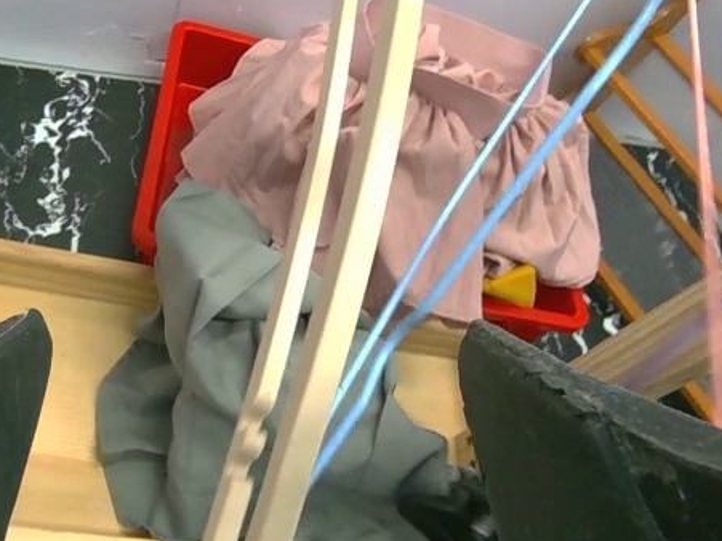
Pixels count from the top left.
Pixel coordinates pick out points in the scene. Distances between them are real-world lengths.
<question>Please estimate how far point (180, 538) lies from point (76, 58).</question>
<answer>~51 cm.</answer>
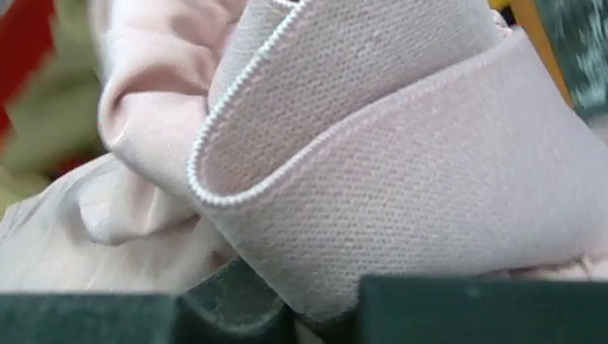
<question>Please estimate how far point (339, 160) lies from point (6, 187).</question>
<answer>~56 cm.</answer>
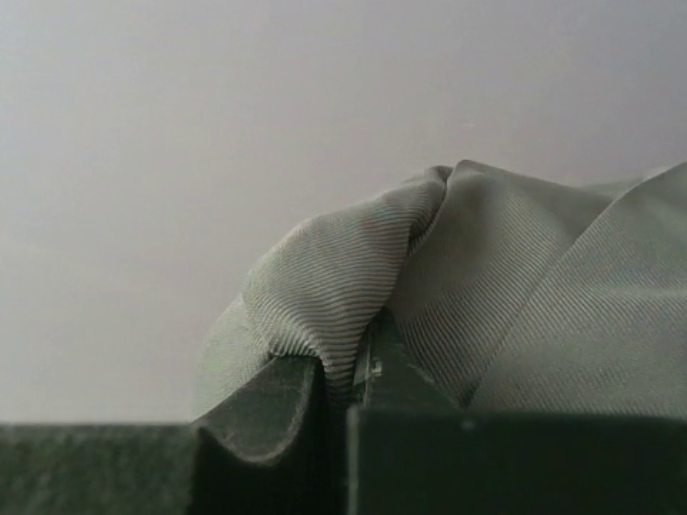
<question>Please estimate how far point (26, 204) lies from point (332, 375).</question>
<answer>~36 cm.</answer>
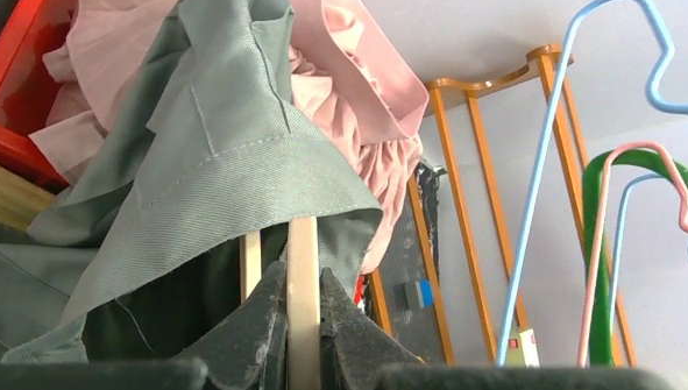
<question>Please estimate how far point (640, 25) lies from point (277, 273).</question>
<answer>~71 cm.</answer>
